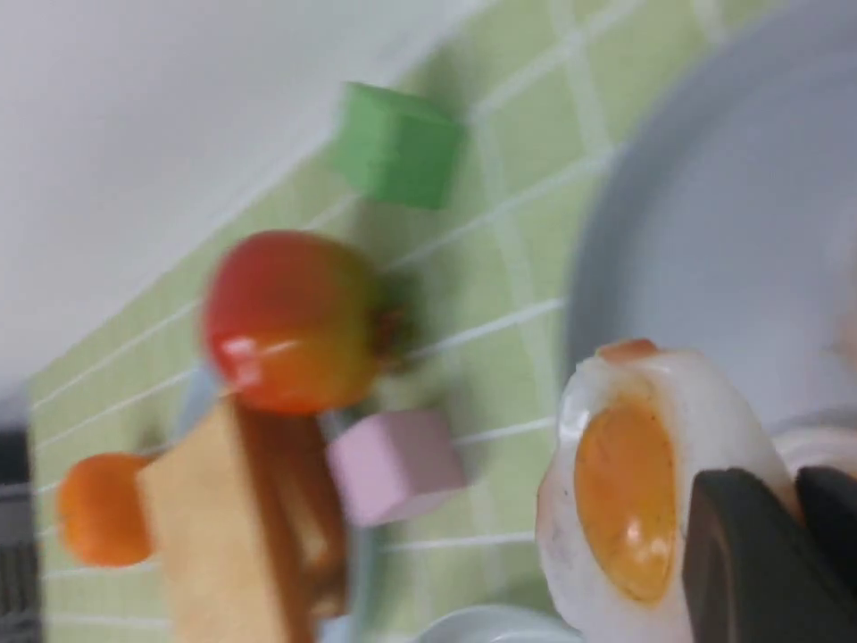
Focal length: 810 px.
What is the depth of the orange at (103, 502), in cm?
51.3
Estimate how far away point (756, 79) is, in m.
0.210
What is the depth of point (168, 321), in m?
0.536
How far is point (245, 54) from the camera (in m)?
0.318
